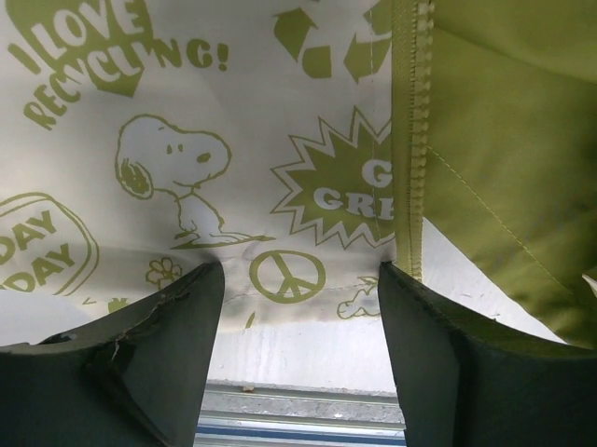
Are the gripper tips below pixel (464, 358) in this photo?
No.
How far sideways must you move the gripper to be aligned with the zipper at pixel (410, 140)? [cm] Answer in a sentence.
For the fingers to line up with the zipper at pixel (410, 140), the hand should shift 3.2 centimeters to the right.
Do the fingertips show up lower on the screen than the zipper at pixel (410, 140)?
Yes.
